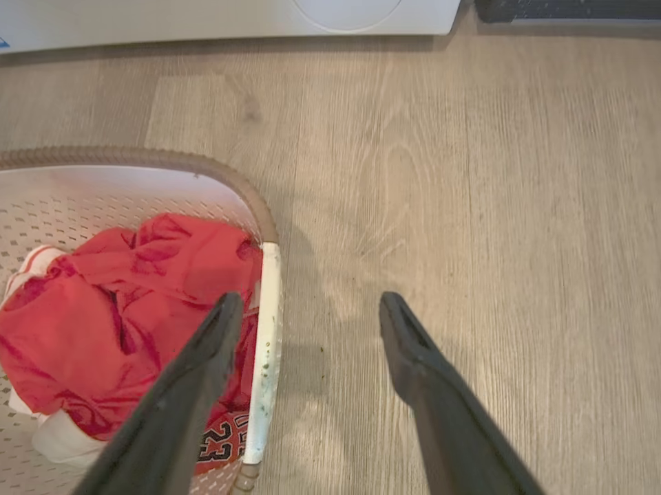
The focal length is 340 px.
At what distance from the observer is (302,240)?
35.8cm

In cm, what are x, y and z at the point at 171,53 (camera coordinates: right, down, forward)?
(-20.1, -24.6, 41.0)

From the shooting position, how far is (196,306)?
263 millimetres

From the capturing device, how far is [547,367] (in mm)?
323

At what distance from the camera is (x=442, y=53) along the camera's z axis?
0.40 metres

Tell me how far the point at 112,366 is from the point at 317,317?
0.18 meters

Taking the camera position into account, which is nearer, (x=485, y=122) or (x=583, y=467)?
(x=583, y=467)

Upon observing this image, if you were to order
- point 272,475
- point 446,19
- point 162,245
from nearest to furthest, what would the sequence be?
point 162,245
point 272,475
point 446,19

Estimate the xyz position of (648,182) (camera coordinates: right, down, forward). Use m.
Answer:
(0.329, -0.068, 0.363)

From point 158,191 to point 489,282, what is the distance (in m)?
0.31

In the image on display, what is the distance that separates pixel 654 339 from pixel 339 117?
380 mm

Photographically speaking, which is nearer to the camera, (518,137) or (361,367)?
(361,367)

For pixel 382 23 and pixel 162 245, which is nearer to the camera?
pixel 162 245

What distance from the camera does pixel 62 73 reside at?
413 millimetres

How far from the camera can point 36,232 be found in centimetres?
28.1

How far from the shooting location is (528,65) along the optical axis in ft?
1.30

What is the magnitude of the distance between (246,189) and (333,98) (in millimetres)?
237

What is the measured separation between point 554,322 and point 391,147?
0.24m

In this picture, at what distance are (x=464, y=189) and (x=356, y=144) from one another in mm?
124

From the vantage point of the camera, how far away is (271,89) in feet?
1.30

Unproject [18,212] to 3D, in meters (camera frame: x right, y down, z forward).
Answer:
(-0.260, -0.029, 0.258)

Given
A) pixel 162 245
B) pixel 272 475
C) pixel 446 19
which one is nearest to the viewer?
pixel 162 245

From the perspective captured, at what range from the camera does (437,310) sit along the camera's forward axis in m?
0.34
